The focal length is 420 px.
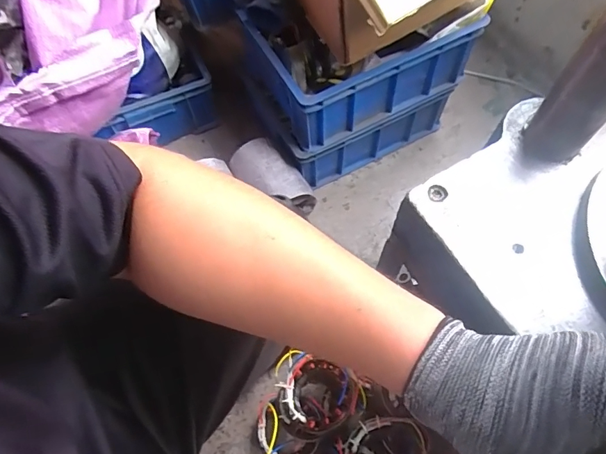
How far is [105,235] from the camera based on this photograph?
0.887ft

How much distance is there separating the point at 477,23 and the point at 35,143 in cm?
77.2

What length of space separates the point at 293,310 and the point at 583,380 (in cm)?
16.0

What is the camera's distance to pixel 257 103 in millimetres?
965

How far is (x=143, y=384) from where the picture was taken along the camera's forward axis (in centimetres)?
39.2

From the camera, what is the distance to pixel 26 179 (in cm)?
24.4

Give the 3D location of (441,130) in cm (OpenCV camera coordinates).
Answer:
(34.5, -23.3, 103.7)

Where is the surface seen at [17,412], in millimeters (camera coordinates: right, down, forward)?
(-162, 107, 244)

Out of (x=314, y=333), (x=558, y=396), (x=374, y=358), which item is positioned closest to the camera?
(x=558, y=396)

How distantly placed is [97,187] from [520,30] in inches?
45.20

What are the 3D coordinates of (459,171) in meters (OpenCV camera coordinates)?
(0.178, -0.061, 0.468)

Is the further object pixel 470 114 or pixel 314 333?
pixel 470 114

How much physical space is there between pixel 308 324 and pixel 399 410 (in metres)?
0.458

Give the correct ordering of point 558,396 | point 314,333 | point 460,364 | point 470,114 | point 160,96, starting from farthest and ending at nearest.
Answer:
point 470,114
point 160,96
point 314,333
point 460,364
point 558,396

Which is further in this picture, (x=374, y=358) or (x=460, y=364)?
(x=374, y=358)

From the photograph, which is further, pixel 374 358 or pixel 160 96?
pixel 160 96

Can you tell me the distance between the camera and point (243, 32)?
93.1 cm

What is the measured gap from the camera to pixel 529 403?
0.182 metres

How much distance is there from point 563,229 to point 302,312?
13.07 inches

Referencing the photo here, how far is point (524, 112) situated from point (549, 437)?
0.425 meters

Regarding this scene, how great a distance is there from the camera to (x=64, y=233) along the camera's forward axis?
24.4cm

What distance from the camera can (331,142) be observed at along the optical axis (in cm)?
85.1

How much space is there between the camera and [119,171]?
28.4cm
